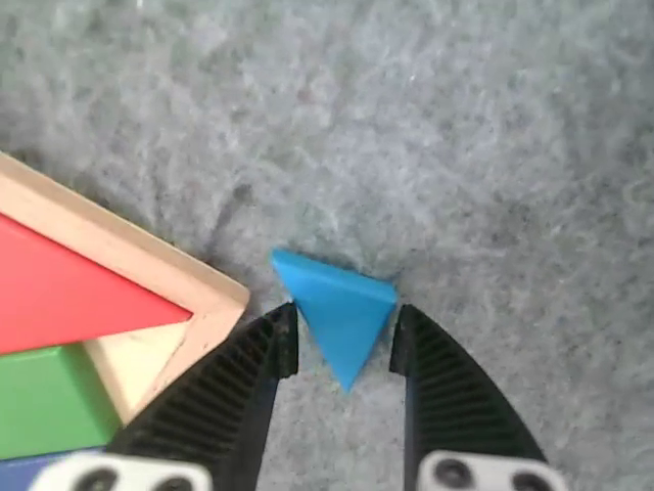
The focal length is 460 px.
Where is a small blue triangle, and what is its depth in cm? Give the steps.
Pixel: (345, 307)
Opposite edges: (306, 323), (381, 281)
Size in pixels = sqrt((381 - 306)^2 + (323 - 281)^2) = 86 px
Physical size: about 2.4 cm
Depth = focal length * physical size / size in pixels = 460 * 2.4 / 86 = 12.8 cm
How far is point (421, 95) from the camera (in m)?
0.114
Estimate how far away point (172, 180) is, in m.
0.121
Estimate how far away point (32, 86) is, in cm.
11.1
